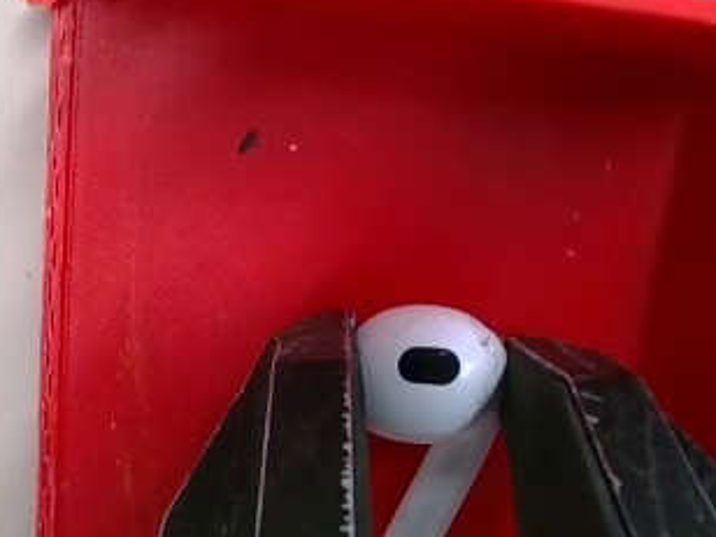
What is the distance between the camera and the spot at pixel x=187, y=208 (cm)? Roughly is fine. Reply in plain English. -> From where the picture was taken, the spot at pixel x=187, y=208 is about 10 centimetres away.
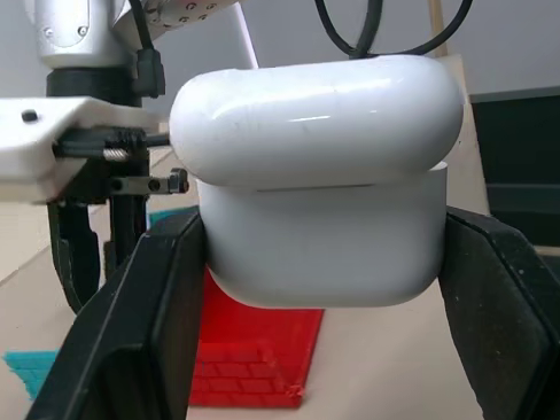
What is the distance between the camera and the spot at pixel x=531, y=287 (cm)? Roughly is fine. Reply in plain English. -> From where the picture was taken, the spot at pixel x=531, y=287 is about 6 centimetres away.
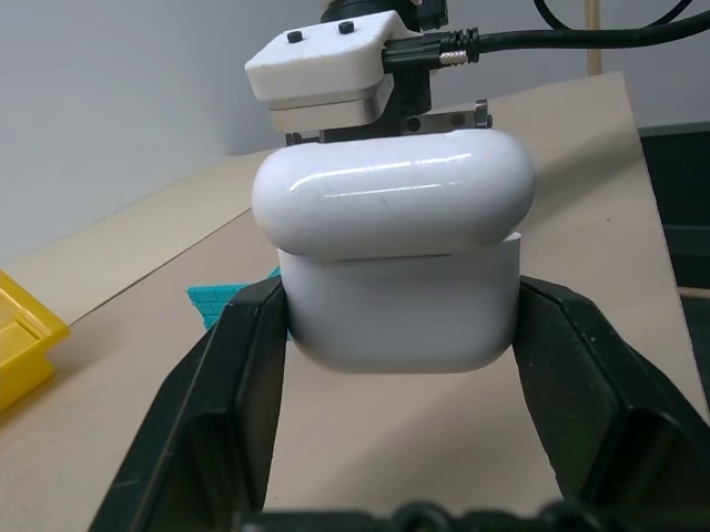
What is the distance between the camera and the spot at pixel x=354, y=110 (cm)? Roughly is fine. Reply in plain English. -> From where the picture was taken, the spot at pixel x=354, y=110 is about 13 centimetres away.
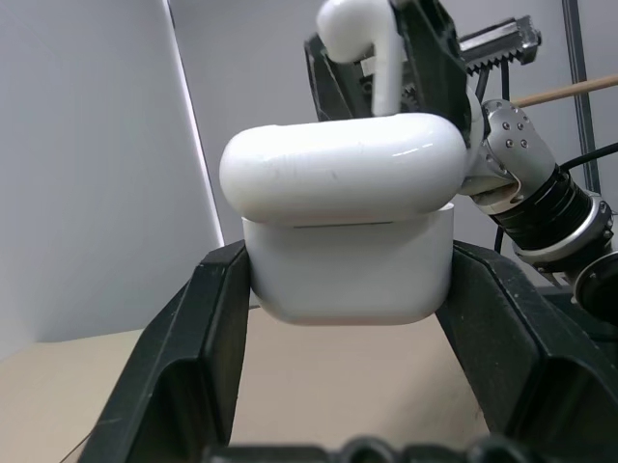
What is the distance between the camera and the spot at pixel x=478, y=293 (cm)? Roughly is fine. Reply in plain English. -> From where the picture was taken, the spot at pixel x=478, y=293 is about 8 centimetres away.
